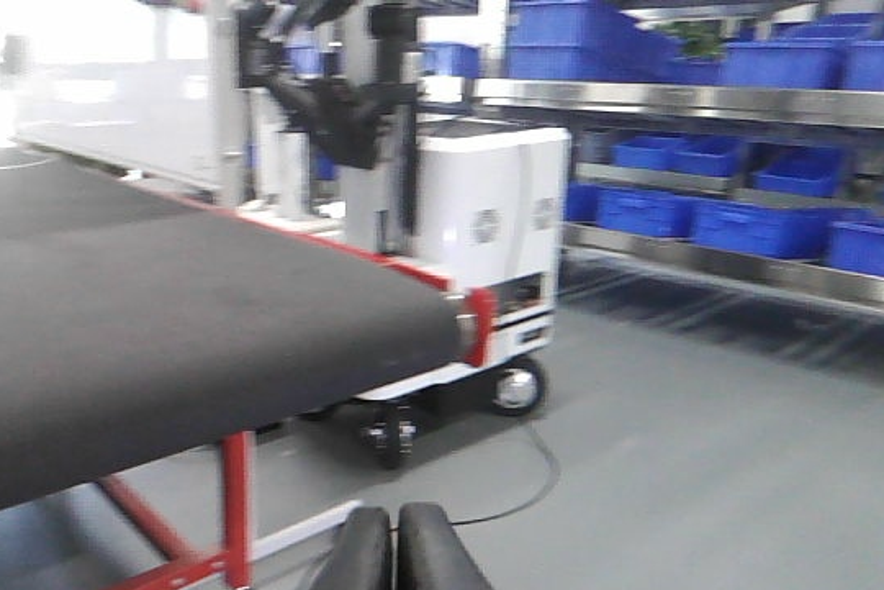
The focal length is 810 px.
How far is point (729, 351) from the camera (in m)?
3.023
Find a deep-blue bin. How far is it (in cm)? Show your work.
Pixel: (644, 212)
Endpoints: (598, 203), (691, 219)
Size in the image = sqrt((691 - 598)**2 + (219 - 203)**2) = 94 px
True size ~ 37.9 cm
Distance from the camera = focal length * true size / size in the image = 810 * 37.9 / 94 = 326.6 cm
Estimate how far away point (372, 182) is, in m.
2.067
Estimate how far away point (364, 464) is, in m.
2.159
